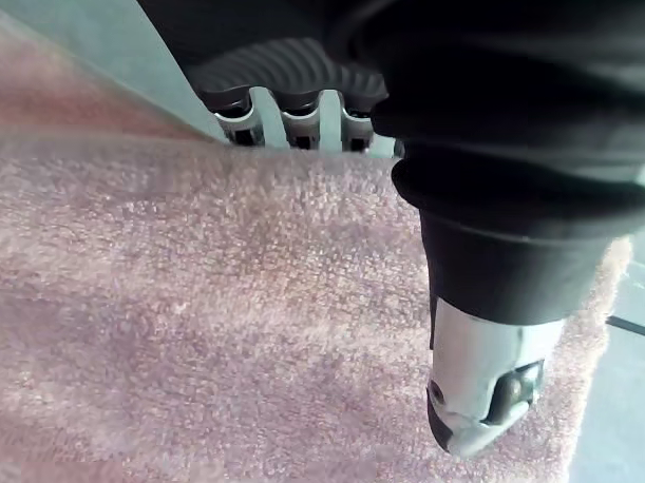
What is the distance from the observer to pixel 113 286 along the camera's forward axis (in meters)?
0.133

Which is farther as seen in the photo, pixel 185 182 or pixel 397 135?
pixel 185 182

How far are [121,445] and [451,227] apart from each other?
0.160 meters

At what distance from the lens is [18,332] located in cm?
13.6

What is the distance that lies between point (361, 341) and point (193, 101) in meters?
0.153

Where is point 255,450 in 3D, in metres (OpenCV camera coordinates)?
(-0.028, 0.090, 0.137)

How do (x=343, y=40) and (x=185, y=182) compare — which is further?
(x=185, y=182)

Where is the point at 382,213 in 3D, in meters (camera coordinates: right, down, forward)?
(0.026, -0.012, 0.135)

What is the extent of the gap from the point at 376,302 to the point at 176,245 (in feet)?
0.281

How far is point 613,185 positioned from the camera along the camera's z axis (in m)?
0.050

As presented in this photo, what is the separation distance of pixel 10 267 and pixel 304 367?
12.6 centimetres

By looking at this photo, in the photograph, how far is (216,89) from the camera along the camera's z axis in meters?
0.100

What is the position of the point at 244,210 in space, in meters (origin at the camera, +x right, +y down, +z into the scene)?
(-0.032, -0.013, 0.134)

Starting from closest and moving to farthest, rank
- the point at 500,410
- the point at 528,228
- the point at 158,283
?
the point at 528,228 → the point at 500,410 → the point at 158,283

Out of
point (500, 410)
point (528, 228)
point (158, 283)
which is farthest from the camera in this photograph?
point (158, 283)

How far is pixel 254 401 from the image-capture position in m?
0.136

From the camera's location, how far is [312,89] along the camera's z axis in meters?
0.088

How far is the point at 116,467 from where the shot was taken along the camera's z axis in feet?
0.448

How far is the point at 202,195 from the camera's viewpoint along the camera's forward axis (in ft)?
0.440

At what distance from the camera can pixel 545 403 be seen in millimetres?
138

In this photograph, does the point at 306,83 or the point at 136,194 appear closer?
the point at 306,83

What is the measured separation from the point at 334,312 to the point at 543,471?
0.119 m

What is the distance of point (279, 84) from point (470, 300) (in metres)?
0.075
